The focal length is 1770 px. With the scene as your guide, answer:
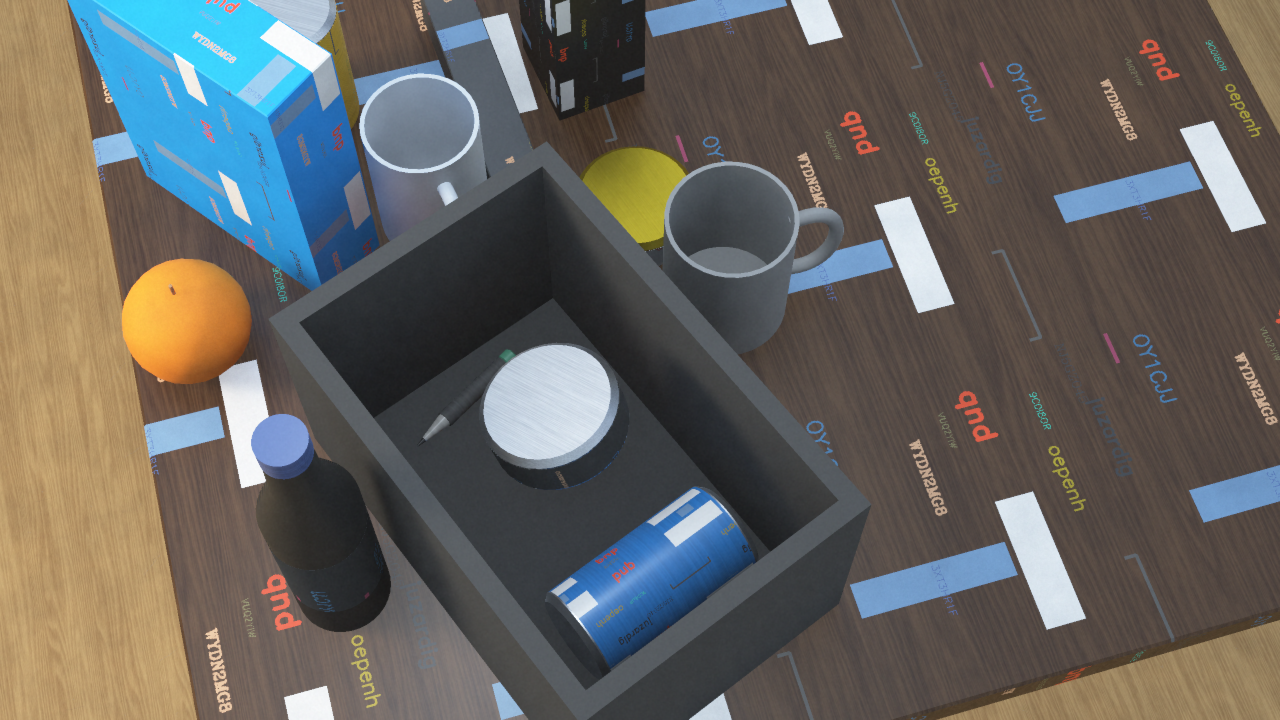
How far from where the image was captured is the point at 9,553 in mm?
2110

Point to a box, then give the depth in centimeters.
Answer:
(238, 125), 106.0 centimeters

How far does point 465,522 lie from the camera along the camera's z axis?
1144 mm

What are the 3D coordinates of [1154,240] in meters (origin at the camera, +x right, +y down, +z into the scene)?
(0.362, -0.084, 1.244)

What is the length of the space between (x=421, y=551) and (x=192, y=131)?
1.018ft

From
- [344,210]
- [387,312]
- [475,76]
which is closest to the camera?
[387,312]

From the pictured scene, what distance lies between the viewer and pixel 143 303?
1.14 meters

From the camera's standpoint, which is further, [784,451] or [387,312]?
[387,312]

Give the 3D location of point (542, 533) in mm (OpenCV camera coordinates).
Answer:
(-63, 112, 1141)

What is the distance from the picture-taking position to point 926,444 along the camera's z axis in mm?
1174

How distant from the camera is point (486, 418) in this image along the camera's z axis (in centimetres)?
103.6

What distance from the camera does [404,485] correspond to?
0.97 m

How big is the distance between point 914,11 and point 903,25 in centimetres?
1.6

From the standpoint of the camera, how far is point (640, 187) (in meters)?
1.22

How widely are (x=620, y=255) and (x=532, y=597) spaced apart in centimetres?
23.4

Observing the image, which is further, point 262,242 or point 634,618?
point 262,242

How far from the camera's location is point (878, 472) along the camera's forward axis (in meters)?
1.16

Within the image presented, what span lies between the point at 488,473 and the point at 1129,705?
1.15 meters
